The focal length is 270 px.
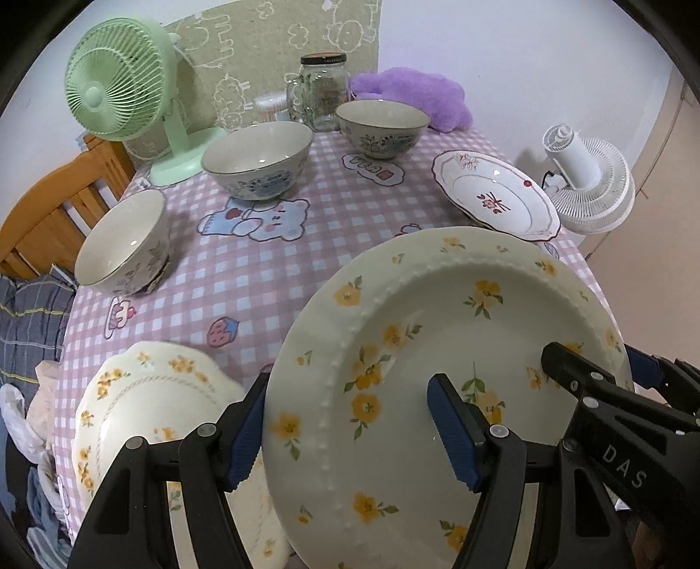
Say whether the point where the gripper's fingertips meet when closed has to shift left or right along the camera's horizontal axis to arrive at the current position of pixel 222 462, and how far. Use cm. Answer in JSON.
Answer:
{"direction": "left", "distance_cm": 3.9}

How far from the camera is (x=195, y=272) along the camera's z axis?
239 millimetres

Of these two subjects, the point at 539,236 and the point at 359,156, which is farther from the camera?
the point at 359,156

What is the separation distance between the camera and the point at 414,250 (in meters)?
0.127

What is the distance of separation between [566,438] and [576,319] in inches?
3.35

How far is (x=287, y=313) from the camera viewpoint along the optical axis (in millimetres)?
218

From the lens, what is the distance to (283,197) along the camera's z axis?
29.3cm

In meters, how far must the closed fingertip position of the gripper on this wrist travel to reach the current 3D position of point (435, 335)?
0.047

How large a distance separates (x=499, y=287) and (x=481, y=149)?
39.3cm

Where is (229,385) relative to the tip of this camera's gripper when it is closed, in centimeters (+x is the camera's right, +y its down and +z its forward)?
(-7.7, 1.5, 2.1)

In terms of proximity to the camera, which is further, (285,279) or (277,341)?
(285,279)

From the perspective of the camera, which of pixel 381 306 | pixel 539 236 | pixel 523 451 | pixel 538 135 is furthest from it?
pixel 538 135

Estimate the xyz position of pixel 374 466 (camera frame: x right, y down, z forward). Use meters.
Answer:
(0.009, 0.070, 0.102)

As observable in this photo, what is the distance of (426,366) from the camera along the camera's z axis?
0.127 m

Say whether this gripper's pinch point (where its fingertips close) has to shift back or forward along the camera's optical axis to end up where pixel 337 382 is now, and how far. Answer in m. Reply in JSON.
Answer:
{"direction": "back", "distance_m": 0.029}

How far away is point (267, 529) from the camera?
4.17 inches

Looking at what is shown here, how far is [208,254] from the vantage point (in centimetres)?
25.1

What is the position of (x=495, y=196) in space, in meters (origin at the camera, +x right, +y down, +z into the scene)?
(0.189, -0.145, 0.299)

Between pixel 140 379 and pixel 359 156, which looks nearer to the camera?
pixel 140 379

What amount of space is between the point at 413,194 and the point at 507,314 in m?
0.216

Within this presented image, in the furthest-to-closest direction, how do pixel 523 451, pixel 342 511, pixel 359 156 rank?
pixel 359 156 > pixel 342 511 > pixel 523 451

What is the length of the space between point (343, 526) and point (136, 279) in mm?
241

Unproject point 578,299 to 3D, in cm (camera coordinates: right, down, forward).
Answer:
(13.2, -0.4, 11.7)

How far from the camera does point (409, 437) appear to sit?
4.46 inches

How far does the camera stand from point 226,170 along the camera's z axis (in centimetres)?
25.6

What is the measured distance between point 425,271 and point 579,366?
3.65 inches

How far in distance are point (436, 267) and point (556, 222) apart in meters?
0.258
